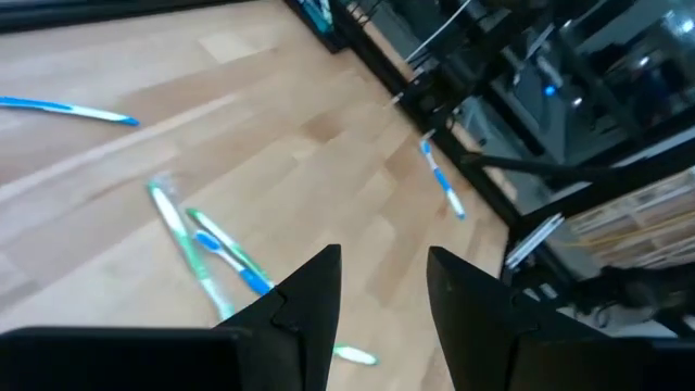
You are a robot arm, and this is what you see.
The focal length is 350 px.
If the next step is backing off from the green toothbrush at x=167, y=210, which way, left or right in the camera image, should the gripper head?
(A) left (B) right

B

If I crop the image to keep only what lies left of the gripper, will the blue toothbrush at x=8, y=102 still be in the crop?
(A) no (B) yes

B

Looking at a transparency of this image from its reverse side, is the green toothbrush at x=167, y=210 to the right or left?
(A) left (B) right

B

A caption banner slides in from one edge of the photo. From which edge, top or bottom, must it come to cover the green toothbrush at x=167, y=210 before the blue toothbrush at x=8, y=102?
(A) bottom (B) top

A

